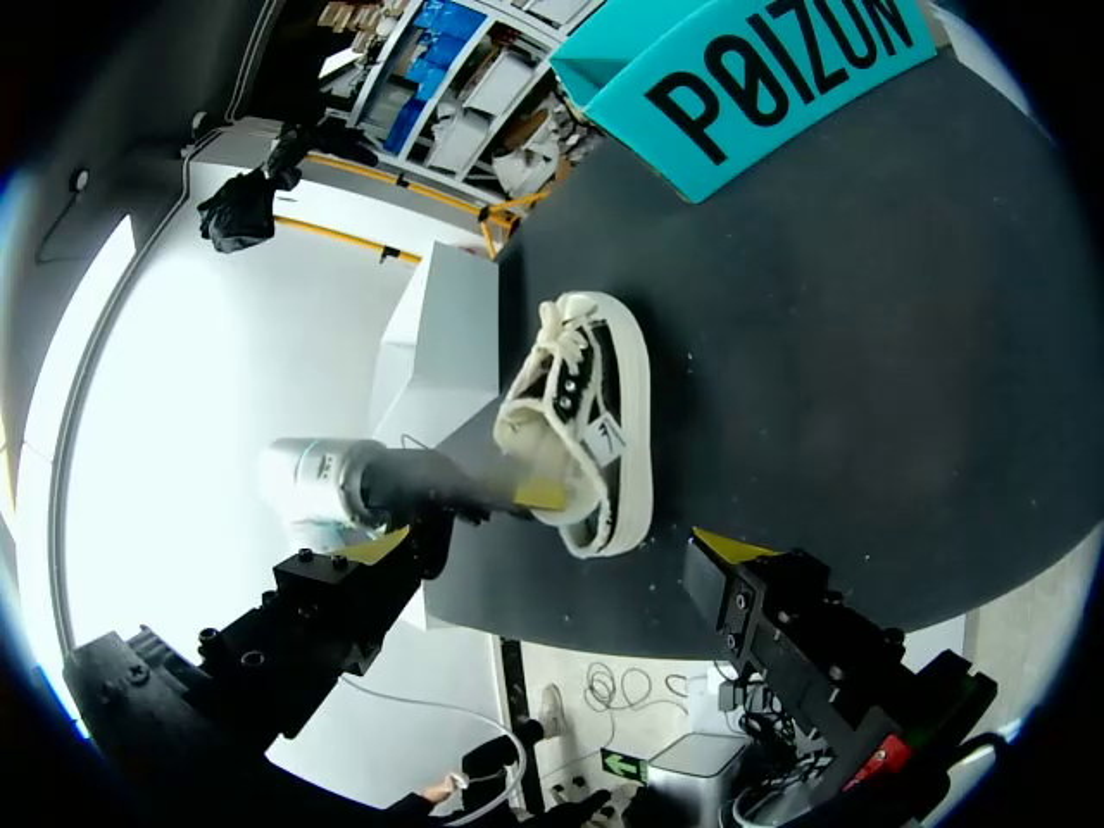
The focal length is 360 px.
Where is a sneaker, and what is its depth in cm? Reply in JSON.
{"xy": [573, 421], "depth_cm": 28.8}
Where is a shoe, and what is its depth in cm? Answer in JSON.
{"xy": [554, 720], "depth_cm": 120.2}
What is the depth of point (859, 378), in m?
0.174
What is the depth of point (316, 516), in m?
0.317
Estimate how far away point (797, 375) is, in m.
0.213
